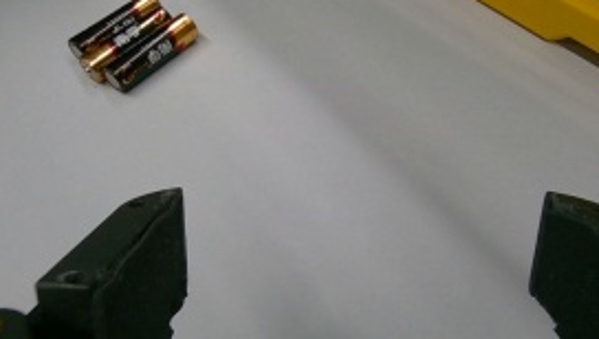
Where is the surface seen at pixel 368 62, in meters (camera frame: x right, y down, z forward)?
(0.034, -0.052, 0.233)

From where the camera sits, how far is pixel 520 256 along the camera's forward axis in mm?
169

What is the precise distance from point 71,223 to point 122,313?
0.440 feet

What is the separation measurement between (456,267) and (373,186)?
4.5 cm

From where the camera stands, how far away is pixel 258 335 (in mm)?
158

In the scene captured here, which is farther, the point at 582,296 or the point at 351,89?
the point at 351,89

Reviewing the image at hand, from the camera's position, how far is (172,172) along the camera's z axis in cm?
20.0

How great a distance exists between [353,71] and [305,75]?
0.92 inches

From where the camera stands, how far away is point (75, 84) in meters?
0.24

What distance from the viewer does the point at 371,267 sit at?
6.69 inches

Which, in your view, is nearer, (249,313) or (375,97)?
(249,313)

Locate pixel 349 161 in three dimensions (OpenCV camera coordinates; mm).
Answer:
(21, -3, 198)

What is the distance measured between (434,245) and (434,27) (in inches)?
4.96

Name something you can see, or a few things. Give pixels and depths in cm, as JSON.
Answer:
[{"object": "batteries", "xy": [135, 40], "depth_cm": 23.3}]

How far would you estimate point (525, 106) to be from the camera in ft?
0.69

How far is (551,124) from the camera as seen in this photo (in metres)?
0.20

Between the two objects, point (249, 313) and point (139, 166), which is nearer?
point (249, 313)

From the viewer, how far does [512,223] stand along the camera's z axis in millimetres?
177
